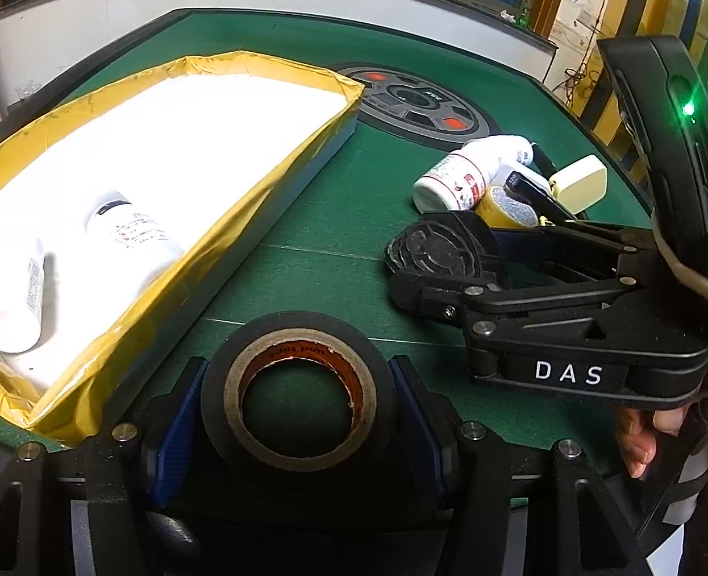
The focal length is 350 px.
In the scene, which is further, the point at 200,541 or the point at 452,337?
the point at 452,337

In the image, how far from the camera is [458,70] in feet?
1.729

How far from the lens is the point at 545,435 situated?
15.3 cm

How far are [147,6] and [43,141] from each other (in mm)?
1375

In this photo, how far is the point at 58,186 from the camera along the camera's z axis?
0.162 meters

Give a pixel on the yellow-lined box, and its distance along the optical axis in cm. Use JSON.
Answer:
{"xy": [133, 307], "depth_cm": 8.8}

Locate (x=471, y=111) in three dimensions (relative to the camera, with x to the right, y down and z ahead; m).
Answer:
(0.158, -0.220, 0.392)

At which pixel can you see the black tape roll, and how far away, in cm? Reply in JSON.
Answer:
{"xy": [298, 398], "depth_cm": 13.7}

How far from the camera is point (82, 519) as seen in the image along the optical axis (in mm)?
82

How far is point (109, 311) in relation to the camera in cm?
12.9

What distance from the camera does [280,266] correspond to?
0.175 meters

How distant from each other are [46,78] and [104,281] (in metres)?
1.815

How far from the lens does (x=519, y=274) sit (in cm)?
21.5

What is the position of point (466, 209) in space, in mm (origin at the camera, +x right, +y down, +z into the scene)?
(69, -46, 202)

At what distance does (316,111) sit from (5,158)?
24.3 centimetres

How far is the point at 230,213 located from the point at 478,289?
9.5 centimetres

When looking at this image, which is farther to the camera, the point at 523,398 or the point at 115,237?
the point at 523,398

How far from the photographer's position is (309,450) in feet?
0.410
